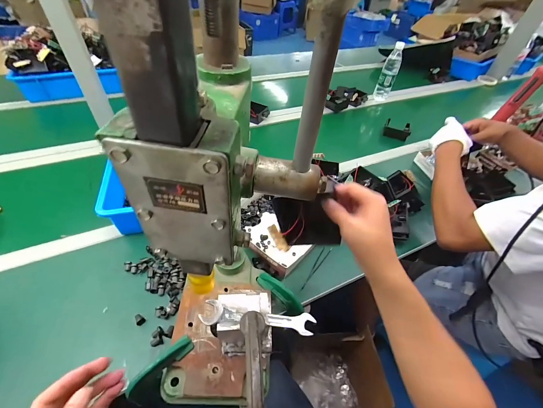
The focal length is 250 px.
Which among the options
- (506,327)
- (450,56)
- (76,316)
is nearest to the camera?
(76,316)

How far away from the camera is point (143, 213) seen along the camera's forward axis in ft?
0.629

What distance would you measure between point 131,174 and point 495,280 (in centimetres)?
81.5

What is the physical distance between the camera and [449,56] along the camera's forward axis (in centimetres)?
137.8

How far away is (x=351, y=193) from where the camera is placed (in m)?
0.350

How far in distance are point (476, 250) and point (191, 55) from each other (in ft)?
1.954

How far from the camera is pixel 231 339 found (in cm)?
39.8

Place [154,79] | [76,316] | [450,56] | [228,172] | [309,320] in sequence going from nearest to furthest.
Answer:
[154,79] < [228,172] < [309,320] < [76,316] < [450,56]

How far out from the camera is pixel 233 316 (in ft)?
1.161

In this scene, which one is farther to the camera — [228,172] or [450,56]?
[450,56]

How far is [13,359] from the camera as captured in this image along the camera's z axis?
41.5cm

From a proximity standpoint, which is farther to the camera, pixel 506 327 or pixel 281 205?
pixel 506 327

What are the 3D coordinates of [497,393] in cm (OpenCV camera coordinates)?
(92.7, 77.4, 104.1)

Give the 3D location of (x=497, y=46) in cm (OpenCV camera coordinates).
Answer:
(125.4, -87.5, 140.9)

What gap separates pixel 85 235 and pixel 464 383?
72.7 centimetres

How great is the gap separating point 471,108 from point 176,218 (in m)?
1.939

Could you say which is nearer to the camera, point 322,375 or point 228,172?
point 228,172

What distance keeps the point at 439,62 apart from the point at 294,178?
1.689 m

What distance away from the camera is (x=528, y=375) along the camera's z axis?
937 mm

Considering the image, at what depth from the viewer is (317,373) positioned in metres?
0.853

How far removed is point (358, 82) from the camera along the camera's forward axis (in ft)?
5.174

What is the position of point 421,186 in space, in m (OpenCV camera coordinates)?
(0.470, -0.054, 0.794)

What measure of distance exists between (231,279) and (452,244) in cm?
46.3
